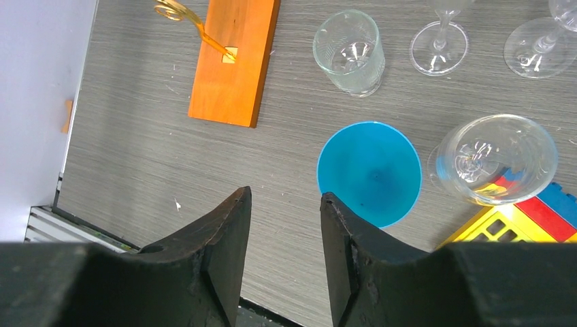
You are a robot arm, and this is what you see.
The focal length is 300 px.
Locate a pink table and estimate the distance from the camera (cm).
Not found
At which pixel can you see the blue cup, and how far away, in cm?
(369,172), 29.8cm
